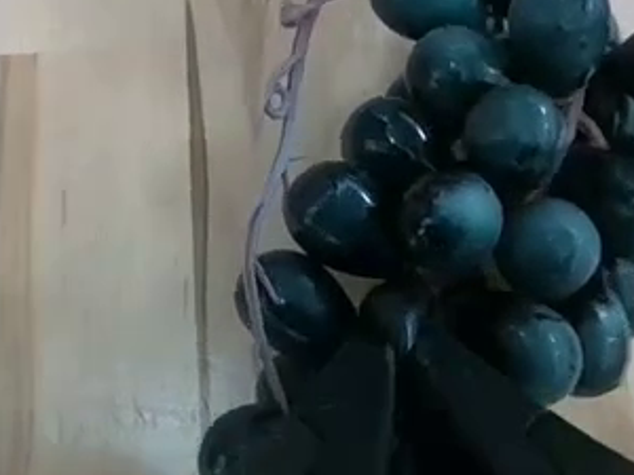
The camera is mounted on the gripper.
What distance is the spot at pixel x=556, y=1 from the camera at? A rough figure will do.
That's 0.12 metres.
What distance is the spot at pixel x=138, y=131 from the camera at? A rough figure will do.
That's 0.15 metres.
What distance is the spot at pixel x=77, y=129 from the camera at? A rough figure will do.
That's 0.15 metres.
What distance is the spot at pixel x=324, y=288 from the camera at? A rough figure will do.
That's 0.12 metres.
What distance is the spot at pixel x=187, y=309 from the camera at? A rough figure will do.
That's 0.14 metres.
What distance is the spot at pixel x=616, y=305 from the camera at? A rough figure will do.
That's 0.12 metres.
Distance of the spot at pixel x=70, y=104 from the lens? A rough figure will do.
I'd estimate 0.15 metres.
